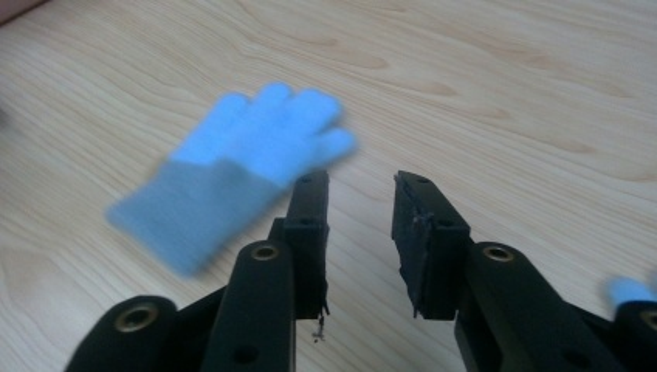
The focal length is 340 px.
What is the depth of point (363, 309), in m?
0.153
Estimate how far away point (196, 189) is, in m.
0.167
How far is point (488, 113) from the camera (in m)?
0.209
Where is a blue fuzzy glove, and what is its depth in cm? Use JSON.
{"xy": [265, 138], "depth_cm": 18.7}
